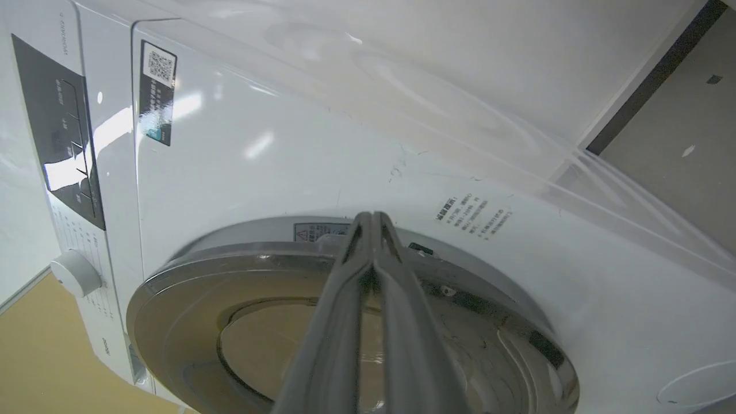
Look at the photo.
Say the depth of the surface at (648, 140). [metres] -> 0.561
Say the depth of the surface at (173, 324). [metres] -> 0.272
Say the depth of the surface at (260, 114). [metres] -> 0.180
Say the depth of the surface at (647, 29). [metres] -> 0.536
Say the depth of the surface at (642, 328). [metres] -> 0.256
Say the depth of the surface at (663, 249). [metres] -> 0.217
